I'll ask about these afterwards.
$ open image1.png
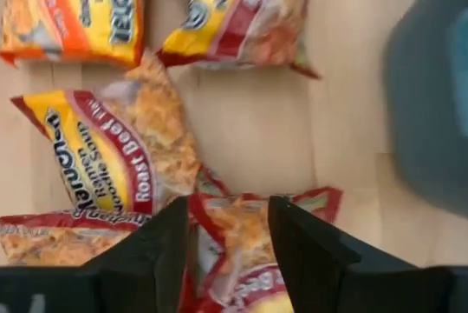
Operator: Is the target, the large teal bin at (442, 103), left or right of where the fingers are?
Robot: To line up with the large teal bin at (442, 103), the gripper must shift right.
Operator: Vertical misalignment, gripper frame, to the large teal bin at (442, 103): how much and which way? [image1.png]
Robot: According to the wrist camera, the large teal bin at (442, 103) sits relative to the claw's center line at 2.5 cm up.
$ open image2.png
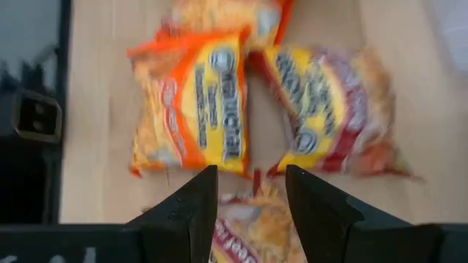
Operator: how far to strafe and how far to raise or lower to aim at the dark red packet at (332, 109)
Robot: For a straight-on approach to the dark red packet at (332, 109), shift the end effector 5.9 cm to the right and 1.3 cm up.
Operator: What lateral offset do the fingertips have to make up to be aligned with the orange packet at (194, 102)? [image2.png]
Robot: Relative to the jaws, the side-to-side position of the orange packet at (194, 102) is 4.1 cm to the left.
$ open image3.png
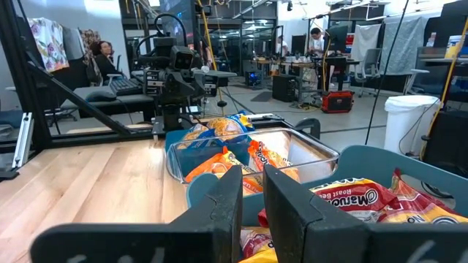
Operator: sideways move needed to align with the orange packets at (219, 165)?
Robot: The left/right displacement of the orange packets at (219, 165) relative to the tool tip is 3.4 cm to the left.
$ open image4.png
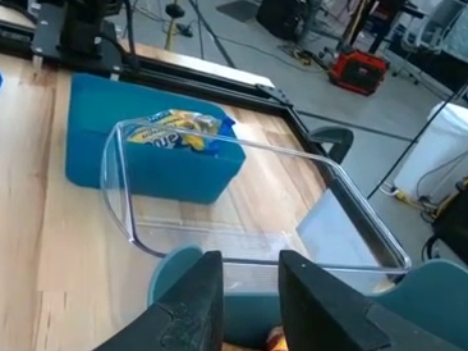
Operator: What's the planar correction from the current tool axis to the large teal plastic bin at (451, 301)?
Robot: The gripper is lined up with the large teal plastic bin at (451, 301) once it moves 17.3 cm to the right and 13.6 cm down.
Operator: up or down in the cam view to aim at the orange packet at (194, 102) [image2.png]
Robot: To aim directly at the orange packet at (194, 102), the end effector must shift, in its own camera frame, up.
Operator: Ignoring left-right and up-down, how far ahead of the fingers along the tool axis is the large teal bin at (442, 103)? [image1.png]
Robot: The axial distance from the jaws to the large teal bin at (442, 103) is 8.8 cm.
